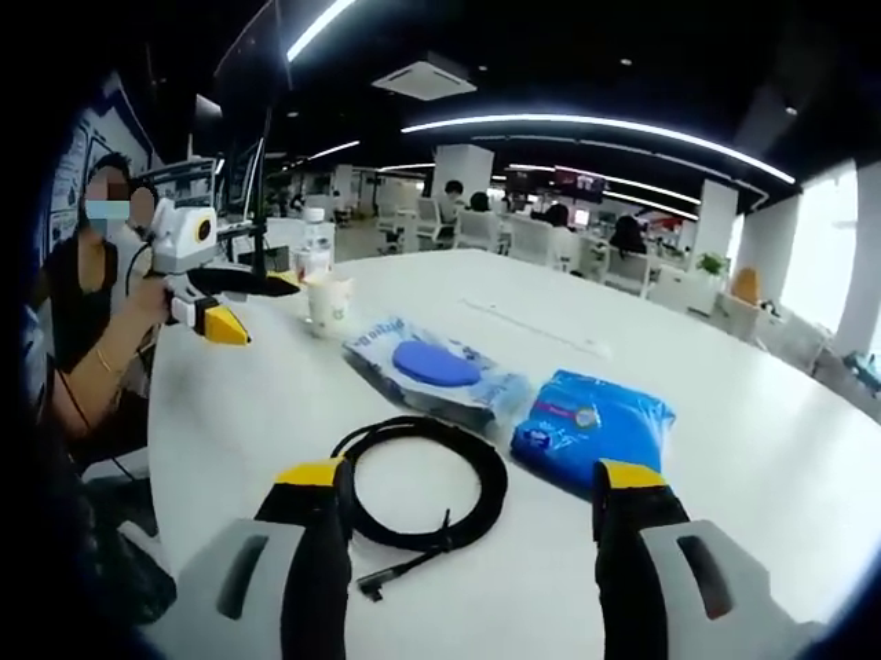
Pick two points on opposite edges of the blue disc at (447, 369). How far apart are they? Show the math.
Real size ≈ 10.6 cm
Edges: (394, 352), (479, 380)
Apparent size = √((479 - 394)² + (380 - 352)²) = 89 px
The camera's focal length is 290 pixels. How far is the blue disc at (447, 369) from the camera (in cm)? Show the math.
Distance = focal length × real size / apparent size = 290 × 10.6 / 89 = 34.5 cm
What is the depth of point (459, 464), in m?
0.23
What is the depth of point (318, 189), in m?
4.76
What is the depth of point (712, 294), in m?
2.56
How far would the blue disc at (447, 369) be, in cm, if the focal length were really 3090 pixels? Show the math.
Distance = focal length × real size / apparent size = 3090 × 10.6 / 89 = 368.0 cm
